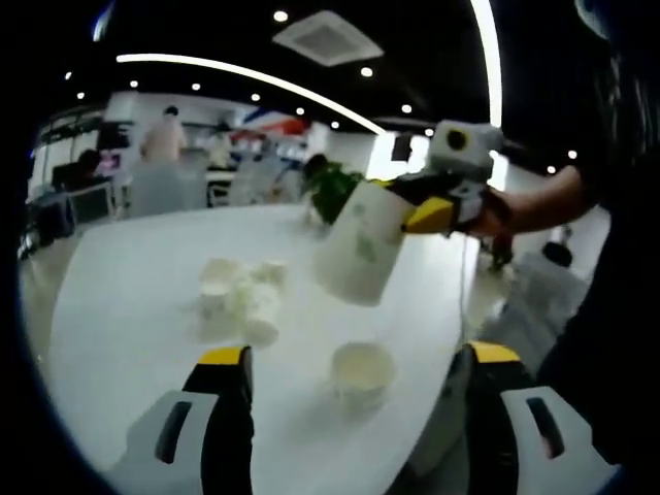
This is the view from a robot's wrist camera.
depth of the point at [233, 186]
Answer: Somewhere near 209.6 centimetres.
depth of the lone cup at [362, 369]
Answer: Somewhere near 21.6 centimetres.
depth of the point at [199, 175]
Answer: Somewhere near 210.5 centimetres.
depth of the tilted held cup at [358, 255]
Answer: Somewhere near 15.6 centimetres.
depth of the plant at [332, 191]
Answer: Somewhere near 81.2 centimetres.
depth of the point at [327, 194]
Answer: Somewhere near 82.9 centimetres.
